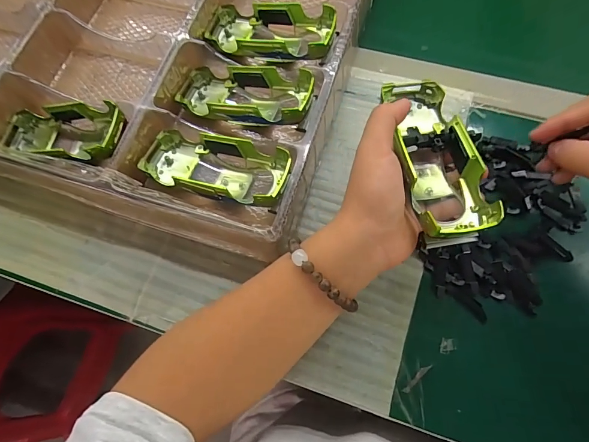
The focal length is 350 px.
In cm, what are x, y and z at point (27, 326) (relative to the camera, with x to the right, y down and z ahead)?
(-49.3, 19.4, 63.8)

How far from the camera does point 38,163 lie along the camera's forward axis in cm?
29.4

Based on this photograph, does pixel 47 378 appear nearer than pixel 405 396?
No

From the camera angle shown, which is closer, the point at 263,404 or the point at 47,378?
the point at 263,404

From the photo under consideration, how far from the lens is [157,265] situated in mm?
308

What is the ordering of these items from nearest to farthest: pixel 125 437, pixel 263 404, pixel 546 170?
pixel 125 437 → pixel 546 170 → pixel 263 404

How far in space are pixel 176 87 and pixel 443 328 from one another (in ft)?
1.059

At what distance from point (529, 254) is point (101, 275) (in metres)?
0.373

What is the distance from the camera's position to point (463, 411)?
0.265 meters

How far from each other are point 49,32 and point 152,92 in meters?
0.151

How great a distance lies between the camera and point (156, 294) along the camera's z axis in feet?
0.992

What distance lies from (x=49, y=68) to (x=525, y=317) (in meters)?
0.509

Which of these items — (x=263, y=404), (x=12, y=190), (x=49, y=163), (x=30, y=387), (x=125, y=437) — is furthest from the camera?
(x=30, y=387)

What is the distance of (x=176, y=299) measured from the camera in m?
0.300

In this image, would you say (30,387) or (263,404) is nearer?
(263,404)

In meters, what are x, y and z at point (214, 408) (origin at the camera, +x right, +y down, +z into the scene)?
(-0.054, 0.126, 0.234)

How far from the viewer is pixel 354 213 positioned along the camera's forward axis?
224 mm

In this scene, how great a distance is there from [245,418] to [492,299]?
13.33 inches

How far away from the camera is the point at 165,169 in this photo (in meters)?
0.319

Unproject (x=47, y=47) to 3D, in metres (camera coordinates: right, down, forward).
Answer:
(-0.253, -0.177, 0.354)

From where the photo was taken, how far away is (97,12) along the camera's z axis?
39.0cm

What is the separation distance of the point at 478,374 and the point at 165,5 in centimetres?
48.7

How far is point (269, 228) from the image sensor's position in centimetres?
26.3
